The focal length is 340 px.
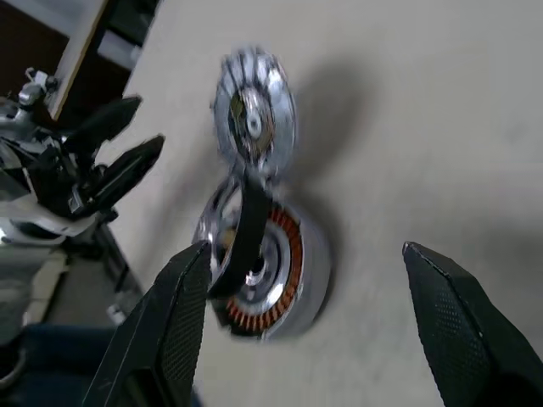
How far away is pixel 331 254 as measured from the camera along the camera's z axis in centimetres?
18.8

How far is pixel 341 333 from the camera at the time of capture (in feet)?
0.560

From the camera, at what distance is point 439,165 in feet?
0.530

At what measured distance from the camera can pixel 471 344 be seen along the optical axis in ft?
0.222

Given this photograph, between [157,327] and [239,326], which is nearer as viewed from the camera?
[157,327]

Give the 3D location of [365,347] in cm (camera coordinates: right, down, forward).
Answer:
(4.7, 7.0, 16.0)

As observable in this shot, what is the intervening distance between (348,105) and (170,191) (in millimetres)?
230

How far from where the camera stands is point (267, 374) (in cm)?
19.5

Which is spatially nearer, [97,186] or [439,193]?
[439,193]

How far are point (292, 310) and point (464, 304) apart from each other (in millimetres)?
109

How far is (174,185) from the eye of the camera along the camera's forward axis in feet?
1.205

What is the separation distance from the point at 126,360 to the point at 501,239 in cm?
13.8

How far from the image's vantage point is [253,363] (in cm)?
20.6

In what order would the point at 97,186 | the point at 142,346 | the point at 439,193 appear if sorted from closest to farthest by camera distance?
the point at 142,346 < the point at 439,193 < the point at 97,186

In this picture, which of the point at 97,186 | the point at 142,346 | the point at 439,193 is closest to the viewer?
the point at 142,346

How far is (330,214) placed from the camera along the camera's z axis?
19.7 cm

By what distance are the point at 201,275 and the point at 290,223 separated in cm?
10.1

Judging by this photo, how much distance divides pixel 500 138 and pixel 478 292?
10.0 cm

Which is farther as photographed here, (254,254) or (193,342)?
(254,254)

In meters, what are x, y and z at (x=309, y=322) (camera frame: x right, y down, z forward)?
(0.022, 0.065, 0.181)

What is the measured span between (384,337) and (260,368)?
8.4 cm

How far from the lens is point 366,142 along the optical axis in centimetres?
19.6

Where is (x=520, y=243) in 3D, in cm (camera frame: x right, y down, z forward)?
(9.6, 1.6, 12.6)
